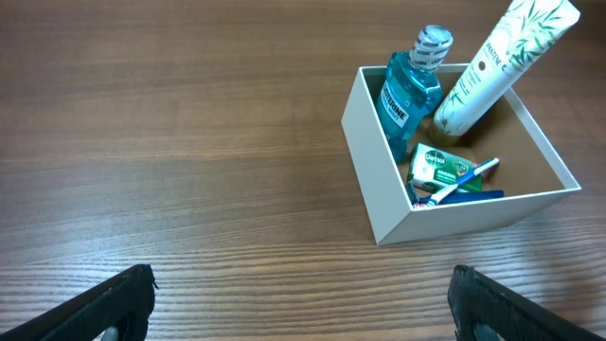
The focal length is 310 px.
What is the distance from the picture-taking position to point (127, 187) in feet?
1.19

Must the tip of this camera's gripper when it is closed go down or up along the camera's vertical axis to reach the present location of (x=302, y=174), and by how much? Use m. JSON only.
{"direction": "up", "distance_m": 0.029}

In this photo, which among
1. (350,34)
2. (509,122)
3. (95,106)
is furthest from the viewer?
(350,34)

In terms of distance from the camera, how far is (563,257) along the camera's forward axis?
1.226 feet

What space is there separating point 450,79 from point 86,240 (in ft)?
1.54

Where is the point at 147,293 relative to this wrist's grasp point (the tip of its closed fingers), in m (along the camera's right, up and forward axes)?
(-0.046, -0.003, -0.003)

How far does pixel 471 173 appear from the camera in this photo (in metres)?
0.38

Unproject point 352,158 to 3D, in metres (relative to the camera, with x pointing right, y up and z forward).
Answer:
(0.066, 0.017, 0.410)

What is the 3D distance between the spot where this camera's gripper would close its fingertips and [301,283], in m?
0.25

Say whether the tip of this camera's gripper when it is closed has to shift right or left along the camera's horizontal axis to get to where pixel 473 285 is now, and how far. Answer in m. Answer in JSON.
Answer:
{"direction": "right", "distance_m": 0.047}

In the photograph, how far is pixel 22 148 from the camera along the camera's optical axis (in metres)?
0.38

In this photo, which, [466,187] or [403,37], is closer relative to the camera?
[466,187]

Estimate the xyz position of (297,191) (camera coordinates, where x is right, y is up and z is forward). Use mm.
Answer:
(-7, -25, 382)

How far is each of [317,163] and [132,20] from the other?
41.1cm

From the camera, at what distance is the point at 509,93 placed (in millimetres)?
370

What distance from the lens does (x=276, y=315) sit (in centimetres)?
30.9

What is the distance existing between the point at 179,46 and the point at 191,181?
0.25 m

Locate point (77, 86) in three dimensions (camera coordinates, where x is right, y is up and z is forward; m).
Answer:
(-0.322, 0.121, 0.433)

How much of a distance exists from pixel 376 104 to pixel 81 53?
0.45 metres

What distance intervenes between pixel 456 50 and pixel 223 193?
1.615 ft

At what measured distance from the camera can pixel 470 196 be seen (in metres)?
0.37

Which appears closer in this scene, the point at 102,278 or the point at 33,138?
the point at 102,278

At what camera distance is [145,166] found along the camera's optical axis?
0.38m

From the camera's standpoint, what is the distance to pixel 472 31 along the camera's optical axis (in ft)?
1.97

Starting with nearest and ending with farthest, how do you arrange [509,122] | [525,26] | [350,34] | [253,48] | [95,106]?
1. [525,26]
2. [509,122]
3. [95,106]
4. [253,48]
5. [350,34]

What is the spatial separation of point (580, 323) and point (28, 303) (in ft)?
1.88
